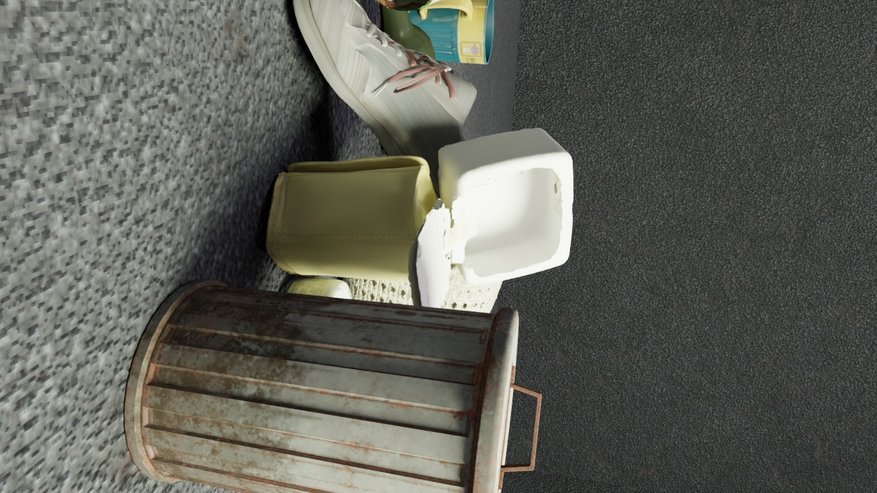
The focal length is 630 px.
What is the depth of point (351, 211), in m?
0.458
